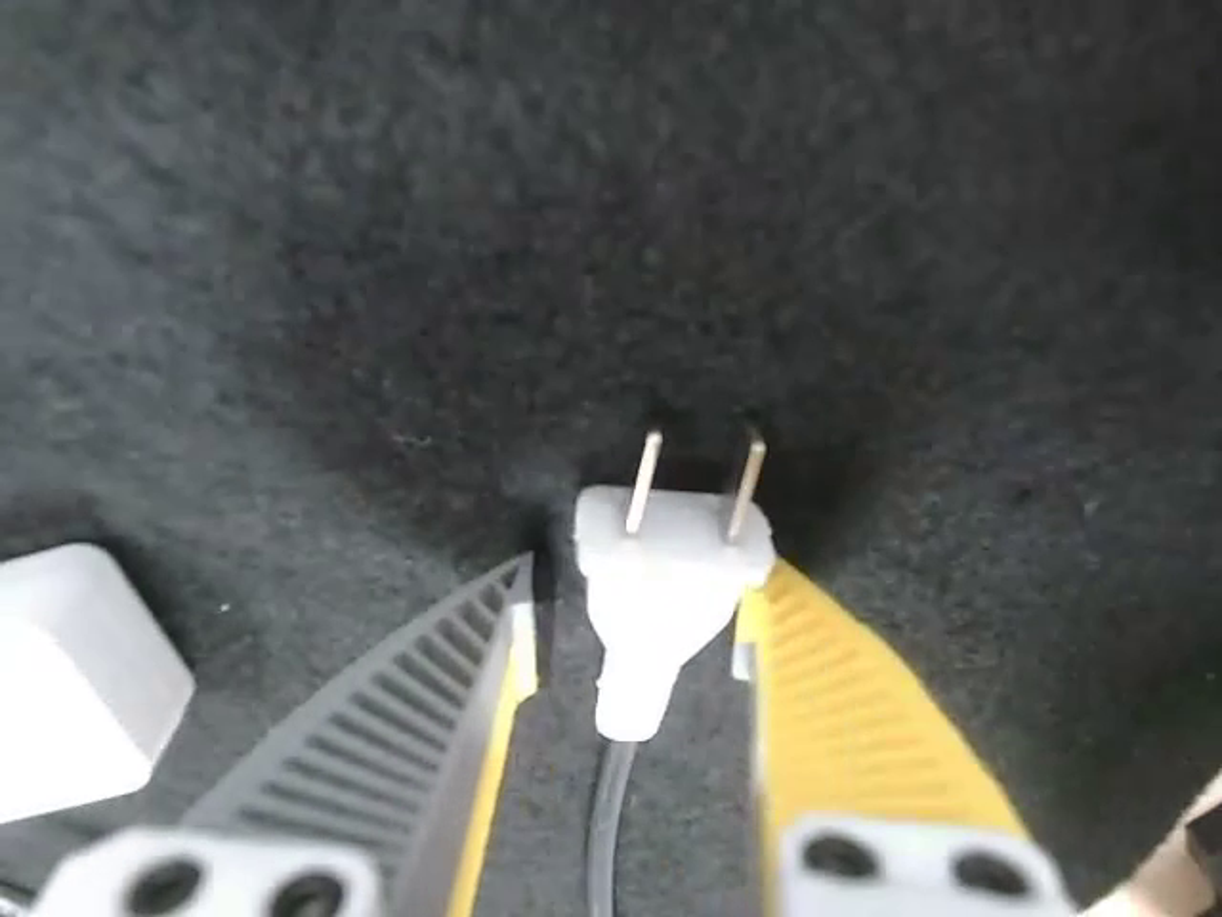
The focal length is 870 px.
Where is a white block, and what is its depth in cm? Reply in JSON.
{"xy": [67, 688], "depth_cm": 12.6}
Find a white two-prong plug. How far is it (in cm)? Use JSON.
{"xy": [669, 574], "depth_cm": 11.7}
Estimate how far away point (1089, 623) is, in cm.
14.5
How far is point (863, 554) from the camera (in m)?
0.137
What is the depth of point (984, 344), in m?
0.118
